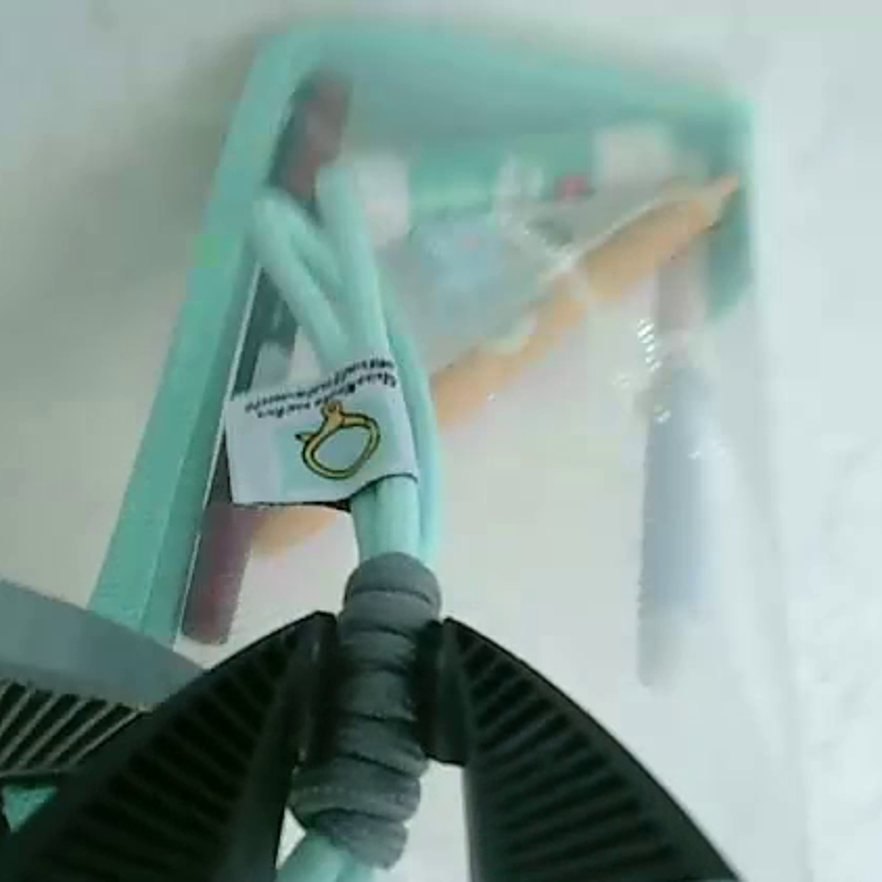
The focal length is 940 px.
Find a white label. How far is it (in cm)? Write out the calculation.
Position in the image: (314, 439)
Edge pixels: (302, 383), (331, 501)
Size in pixels = √((331 - 302)² + (501 - 383)²) = 122 px
True size ≈ 2.1 cm
Depth = focal length × true size / size in pixels = 940 × 2.1 / 122 = 16.2 cm
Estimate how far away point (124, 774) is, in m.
0.094
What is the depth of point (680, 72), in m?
0.253
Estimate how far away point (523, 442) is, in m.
0.268
